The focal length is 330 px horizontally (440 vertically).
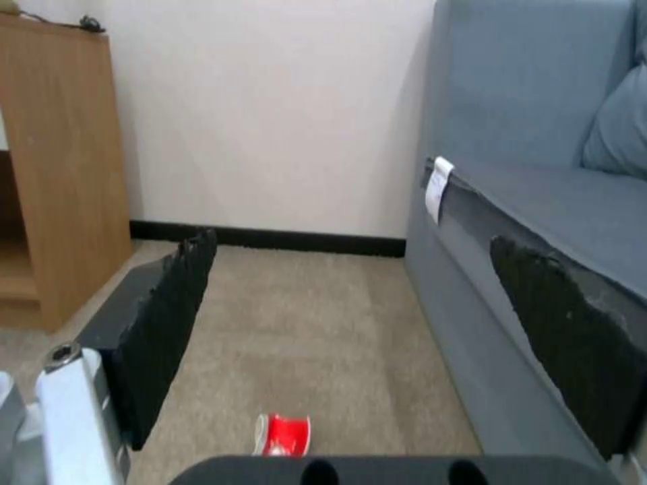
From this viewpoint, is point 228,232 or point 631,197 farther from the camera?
point 228,232

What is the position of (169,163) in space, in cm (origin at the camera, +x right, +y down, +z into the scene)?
(-46.3, -17.7, 97.6)

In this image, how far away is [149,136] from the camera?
3.124 feet

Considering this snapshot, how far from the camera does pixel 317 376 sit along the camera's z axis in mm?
644

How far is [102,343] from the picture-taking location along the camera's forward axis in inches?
2.61

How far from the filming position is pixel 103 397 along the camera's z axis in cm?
6.3

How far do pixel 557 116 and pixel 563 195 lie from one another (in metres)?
0.366

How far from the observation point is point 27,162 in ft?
1.935

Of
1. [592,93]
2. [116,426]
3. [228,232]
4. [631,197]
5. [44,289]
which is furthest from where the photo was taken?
[228,232]

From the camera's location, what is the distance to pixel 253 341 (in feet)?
2.319

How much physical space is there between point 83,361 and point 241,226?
1.001 m

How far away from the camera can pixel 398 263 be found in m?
1.054

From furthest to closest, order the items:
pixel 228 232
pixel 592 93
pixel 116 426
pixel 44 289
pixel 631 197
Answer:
pixel 228 232 > pixel 592 93 > pixel 44 289 > pixel 631 197 > pixel 116 426

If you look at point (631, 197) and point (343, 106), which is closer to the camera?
point (631, 197)

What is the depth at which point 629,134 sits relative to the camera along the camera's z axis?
0.699 meters

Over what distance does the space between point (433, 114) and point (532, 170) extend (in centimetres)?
28.3

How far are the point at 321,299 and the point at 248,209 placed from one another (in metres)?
0.339

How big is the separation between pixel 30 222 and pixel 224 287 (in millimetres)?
397

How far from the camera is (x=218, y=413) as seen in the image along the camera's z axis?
1.824 feet

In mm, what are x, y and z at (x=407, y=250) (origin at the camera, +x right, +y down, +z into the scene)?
(257, 20, 1019)

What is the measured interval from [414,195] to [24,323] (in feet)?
3.146

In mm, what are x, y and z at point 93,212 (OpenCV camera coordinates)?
(-547, -53, 770)

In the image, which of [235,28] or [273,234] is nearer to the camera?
[235,28]
